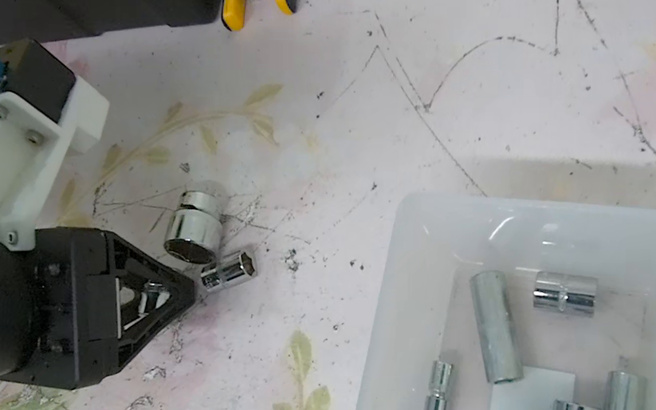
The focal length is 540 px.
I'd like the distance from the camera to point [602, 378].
22.5 centimeters
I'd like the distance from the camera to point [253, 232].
33.6 centimeters
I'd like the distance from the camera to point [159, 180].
38.5 centimeters
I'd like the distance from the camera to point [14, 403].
37.5 centimeters
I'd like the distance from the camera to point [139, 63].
43.4 centimeters
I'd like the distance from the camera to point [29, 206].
25.0 centimeters
